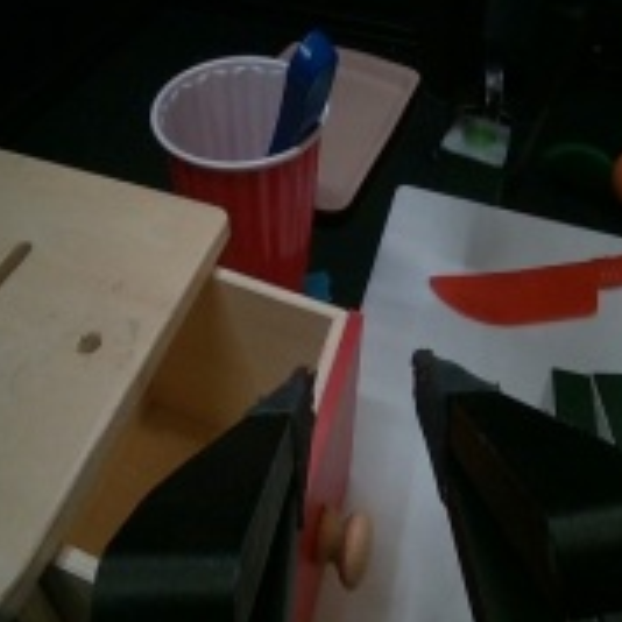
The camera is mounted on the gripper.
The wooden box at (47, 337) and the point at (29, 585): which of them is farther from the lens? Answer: The wooden box at (47, 337)
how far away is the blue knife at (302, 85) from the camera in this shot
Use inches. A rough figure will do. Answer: 10 inches
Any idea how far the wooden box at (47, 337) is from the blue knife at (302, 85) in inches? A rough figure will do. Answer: 5 inches
